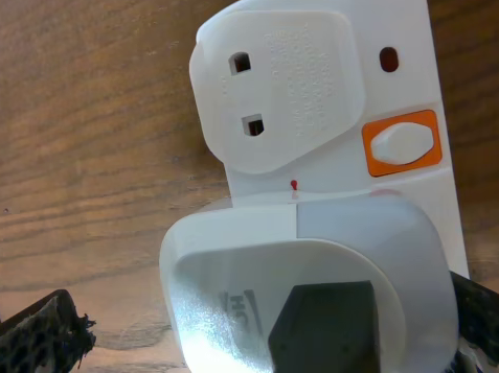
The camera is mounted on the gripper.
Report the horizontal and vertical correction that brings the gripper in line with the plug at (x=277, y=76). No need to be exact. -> Roughly 1 cm right and 6 cm up.
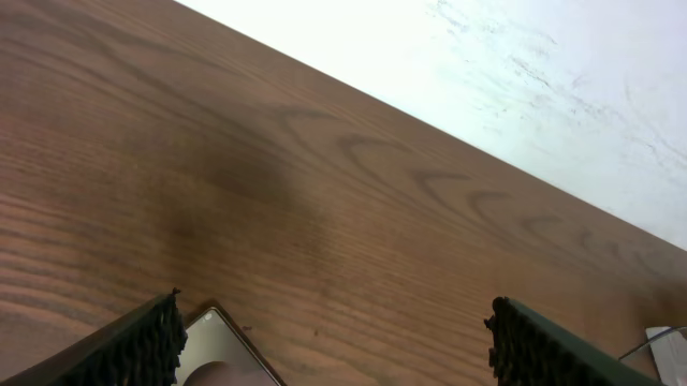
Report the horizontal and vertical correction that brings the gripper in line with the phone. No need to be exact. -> Roughly 9 cm left and 16 cm down.
